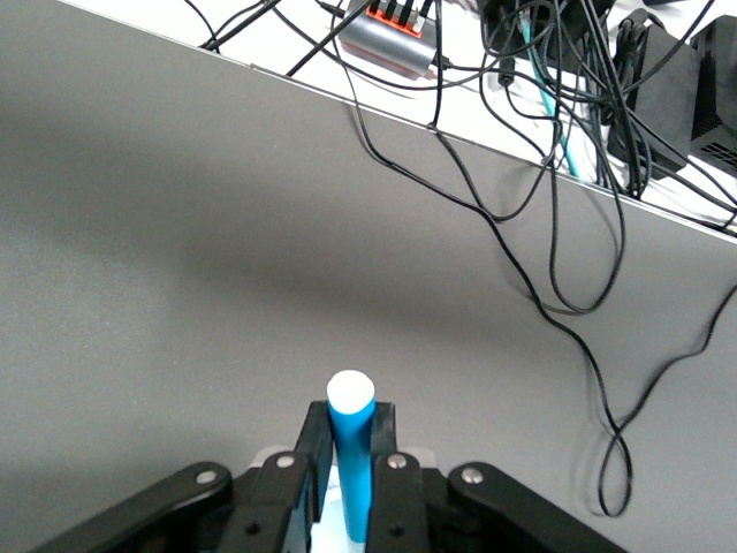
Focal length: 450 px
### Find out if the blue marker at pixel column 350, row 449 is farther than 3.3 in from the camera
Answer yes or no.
Yes.

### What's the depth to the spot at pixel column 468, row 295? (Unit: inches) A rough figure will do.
16 in.

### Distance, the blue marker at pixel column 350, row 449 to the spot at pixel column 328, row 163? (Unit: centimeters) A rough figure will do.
29 cm.

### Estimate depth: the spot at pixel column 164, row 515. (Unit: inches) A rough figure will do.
4 in.

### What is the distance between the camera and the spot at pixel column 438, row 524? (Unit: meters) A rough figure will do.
0.11 m.

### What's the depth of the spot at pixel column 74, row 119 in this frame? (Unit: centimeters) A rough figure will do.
33 cm.

